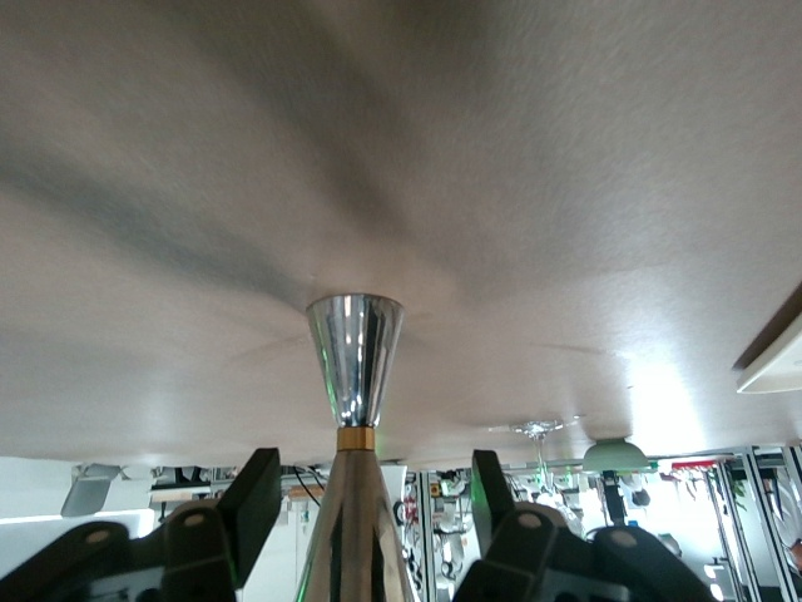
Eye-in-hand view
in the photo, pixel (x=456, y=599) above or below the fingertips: below
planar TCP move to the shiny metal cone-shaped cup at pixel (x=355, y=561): 0.2 inches to the left and 0.7 inches down
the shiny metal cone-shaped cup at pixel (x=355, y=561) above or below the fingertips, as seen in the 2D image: below
